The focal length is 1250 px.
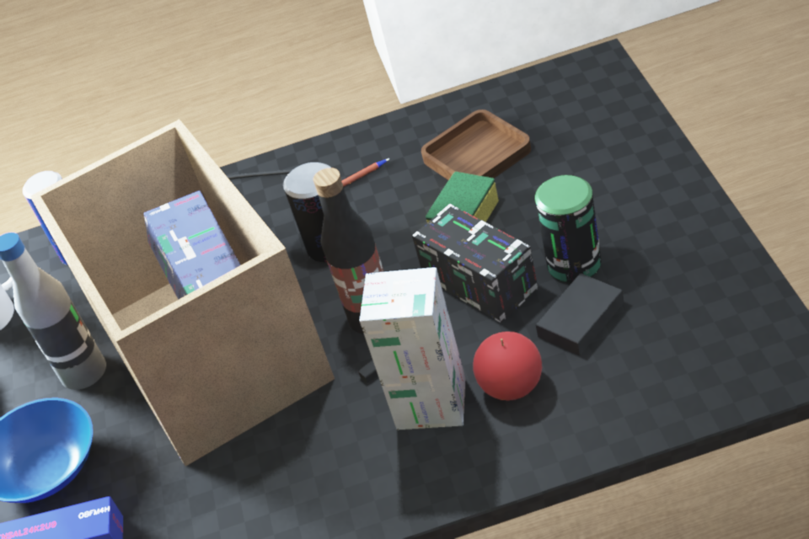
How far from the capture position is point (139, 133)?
3071 mm

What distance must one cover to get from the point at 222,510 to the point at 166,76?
6.675 ft

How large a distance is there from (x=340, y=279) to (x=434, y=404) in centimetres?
19.6

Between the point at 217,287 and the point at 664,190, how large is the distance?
60.8cm

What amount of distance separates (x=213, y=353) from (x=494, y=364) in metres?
0.306

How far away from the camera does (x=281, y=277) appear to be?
135.2cm

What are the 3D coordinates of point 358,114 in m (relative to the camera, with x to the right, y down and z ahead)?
(-0.108, -0.365, 2.946)

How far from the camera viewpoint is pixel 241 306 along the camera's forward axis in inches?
53.01

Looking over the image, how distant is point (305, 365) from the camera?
1.446m

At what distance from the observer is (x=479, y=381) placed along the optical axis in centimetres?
138.8

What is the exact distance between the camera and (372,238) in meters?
1.446

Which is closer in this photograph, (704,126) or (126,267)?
(126,267)

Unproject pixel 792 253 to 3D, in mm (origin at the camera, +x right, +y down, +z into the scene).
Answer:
(733, -29, 2368)

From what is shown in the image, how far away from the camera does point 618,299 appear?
1461 mm

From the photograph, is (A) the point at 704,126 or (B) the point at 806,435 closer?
(B) the point at 806,435

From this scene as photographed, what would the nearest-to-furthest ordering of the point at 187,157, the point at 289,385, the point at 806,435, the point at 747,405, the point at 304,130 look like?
the point at 747,405 < the point at 289,385 < the point at 187,157 < the point at 806,435 < the point at 304,130

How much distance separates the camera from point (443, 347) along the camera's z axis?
1318mm

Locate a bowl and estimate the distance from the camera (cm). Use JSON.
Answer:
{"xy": [42, 448], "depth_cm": 149.6}
